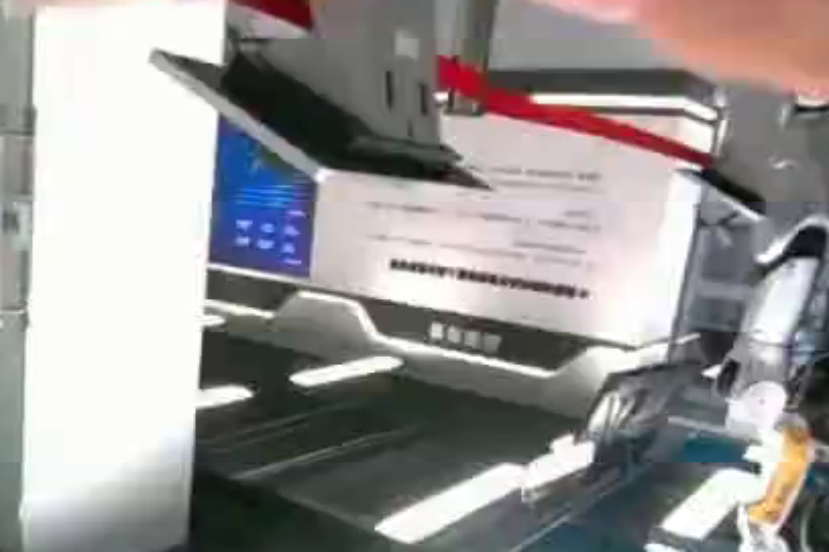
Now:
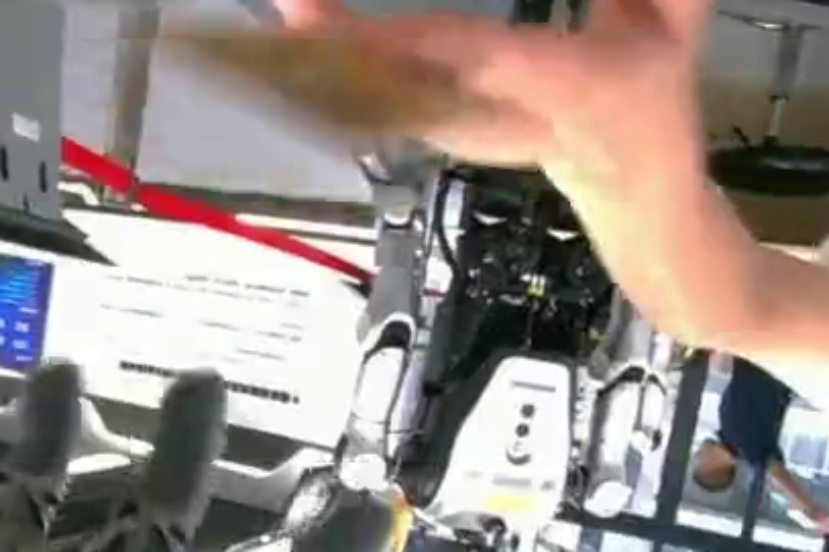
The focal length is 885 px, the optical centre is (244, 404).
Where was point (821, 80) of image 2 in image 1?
out of view
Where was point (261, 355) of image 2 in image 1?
[545, 247]
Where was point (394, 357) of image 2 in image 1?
[803, 269]
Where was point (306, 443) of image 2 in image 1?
[596, 340]
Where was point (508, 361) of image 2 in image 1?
out of view
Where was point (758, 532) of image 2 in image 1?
out of view
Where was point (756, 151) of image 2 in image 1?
out of view
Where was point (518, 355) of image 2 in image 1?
out of view
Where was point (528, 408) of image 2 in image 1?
out of view
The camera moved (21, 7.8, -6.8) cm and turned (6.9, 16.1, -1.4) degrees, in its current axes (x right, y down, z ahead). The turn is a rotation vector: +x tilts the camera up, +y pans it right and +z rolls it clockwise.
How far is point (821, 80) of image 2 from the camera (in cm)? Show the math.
Match in image 1: out of view, so can't triangulate
Depth ≈ 228.7 cm
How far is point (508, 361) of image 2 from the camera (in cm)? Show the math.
Match in image 1: out of view, so can't triangulate
Depth ≈ 182.4 cm
